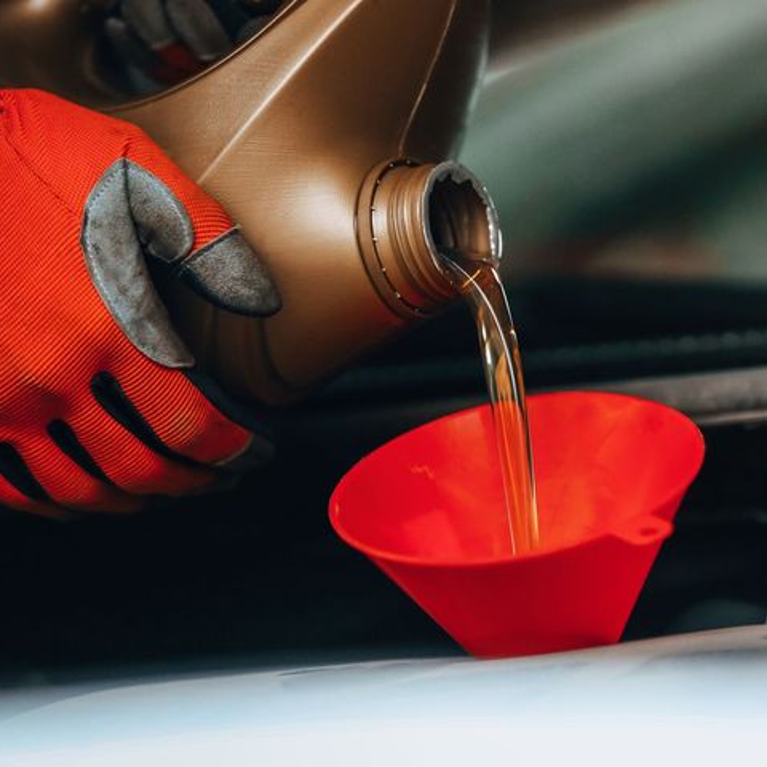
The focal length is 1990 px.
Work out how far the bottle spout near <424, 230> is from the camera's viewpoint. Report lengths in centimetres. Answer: 63.9 cm
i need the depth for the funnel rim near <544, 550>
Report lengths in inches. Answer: 21.8 in
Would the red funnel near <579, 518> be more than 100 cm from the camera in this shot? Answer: nope
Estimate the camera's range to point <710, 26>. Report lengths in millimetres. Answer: 727 mm
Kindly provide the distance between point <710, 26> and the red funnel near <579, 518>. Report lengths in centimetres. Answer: 19.1 cm
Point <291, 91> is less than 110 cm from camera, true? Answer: yep
